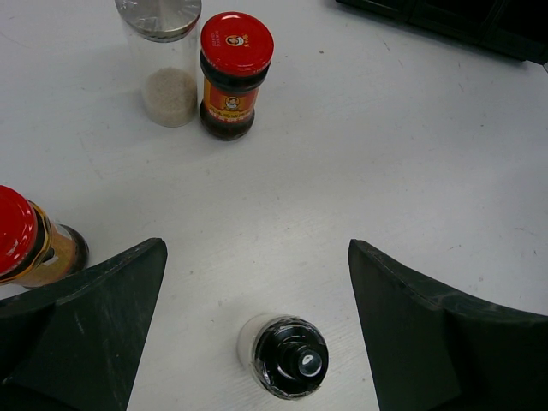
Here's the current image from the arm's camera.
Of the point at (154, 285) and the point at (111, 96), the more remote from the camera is the point at (111, 96).
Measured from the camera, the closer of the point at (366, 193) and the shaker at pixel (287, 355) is the shaker at pixel (287, 355).
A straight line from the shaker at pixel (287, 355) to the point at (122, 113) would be 332 millimetres long.
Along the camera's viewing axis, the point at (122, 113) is 401 millimetres out.
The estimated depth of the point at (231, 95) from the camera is 329 millimetres.
